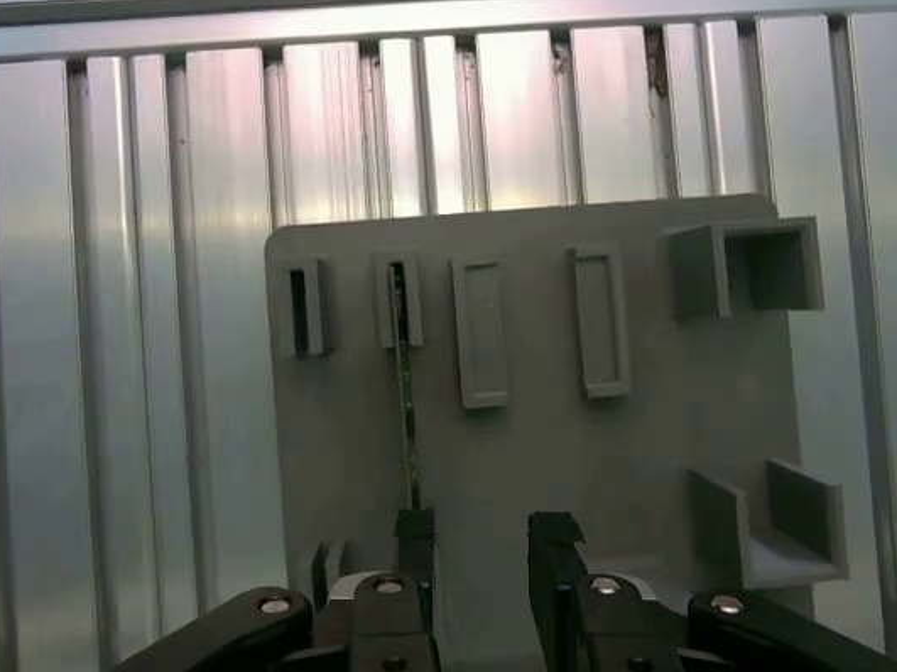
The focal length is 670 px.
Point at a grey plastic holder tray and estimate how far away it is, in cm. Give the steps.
Location: (602, 360)
Opposite edges: (281, 456), (795, 419)
Apparent size = sqrt((795 - 281)**2 + (456 - 419)**2) = 515 px
Actual size ~ 20.5 cm
Depth = focal length * actual size / apparent size = 670 * 20.5 / 515 = 26.7 cm
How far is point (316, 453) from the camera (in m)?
0.260
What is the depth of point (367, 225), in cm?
26.4
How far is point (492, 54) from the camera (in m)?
0.277
